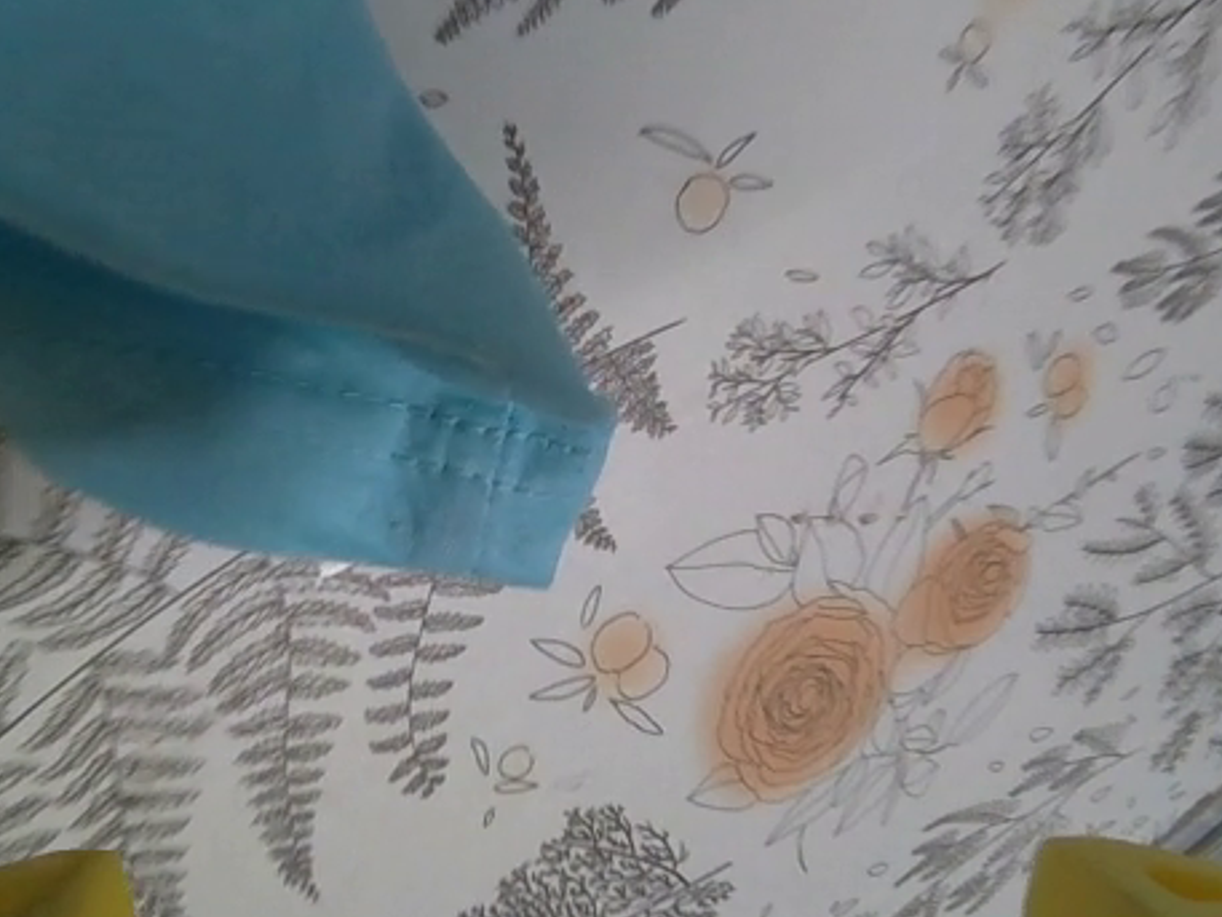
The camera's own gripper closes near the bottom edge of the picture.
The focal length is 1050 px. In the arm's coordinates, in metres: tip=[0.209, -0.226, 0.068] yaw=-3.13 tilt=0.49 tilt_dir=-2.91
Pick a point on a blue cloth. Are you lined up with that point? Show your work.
Blue cloth: pixel (274, 380)
Spot straight below the gripper: (379, 634)
Error right in the picture ~ -0.013 m
Error up in the picture ~ 0.038 m
Picture right, in the arm's axes = (cos(yaw), sin(yaw)) = (cos(-3.13), sin(-3.13)) = (-1.000, -0.012)
Picture up, in the arm's axes = (-sin(yaw), cos(yaw)) = (0.012, -1.000)
Move = error right * picture right + error up * picture up = -0.013 * (-1.000, -0.012) + 0.038 * (0.012, -1.000) = (0.013, -0.038) m
Target = tip + move = (0.209, -0.226) + (0.013, -0.038) = (0.222, -0.264) m
Length of the move = sqrt(0.013**2 + (-0.038)**2) = 0.040 m
Lined up (within 0.02 m)? 0.040 >= 0.02, so no
